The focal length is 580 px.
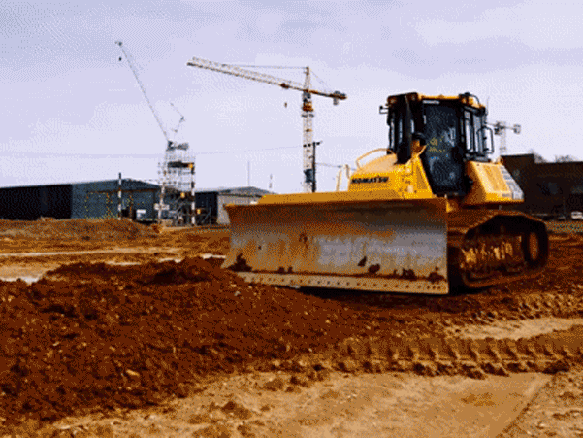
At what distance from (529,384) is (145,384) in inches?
112

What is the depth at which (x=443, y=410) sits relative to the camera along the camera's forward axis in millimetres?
3827

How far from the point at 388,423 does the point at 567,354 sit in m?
2.26

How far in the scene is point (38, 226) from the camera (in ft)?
105

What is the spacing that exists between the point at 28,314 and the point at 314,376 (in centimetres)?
305

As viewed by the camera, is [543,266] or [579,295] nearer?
[579,295]

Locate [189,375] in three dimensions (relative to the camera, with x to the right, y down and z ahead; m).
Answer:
(-0.79, 1.21, 4.52)

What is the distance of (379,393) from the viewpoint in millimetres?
4155

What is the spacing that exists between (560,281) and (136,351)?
7150 millimetres

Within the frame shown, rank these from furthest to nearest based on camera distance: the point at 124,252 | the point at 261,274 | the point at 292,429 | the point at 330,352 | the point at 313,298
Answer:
the point at 124,252 → the point at 261,274 → the point at 313,298 → the point at 330,352 → the point at 292,429

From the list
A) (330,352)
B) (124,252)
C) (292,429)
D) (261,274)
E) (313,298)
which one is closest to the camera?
(292,429)

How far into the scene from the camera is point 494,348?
17.2ft

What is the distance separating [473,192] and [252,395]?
6109 mm

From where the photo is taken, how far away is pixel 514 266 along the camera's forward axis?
932cm

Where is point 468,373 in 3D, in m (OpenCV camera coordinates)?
(1.39, 1.21, 4.62)

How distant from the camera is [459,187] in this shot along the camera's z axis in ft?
29.8

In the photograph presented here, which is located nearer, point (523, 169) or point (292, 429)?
point (292, 429)

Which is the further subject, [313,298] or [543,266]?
[543,266]

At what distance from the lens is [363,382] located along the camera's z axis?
4435mm

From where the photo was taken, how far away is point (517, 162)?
62.2 metres

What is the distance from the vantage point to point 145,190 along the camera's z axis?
5379cm

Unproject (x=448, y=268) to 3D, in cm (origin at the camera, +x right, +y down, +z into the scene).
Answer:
(197, 62, 734)

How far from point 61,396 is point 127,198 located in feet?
191
